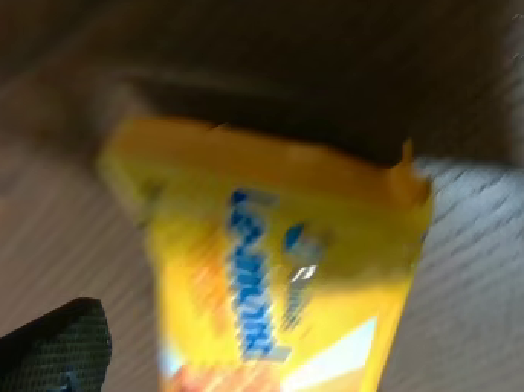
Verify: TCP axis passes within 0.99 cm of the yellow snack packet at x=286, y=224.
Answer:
no
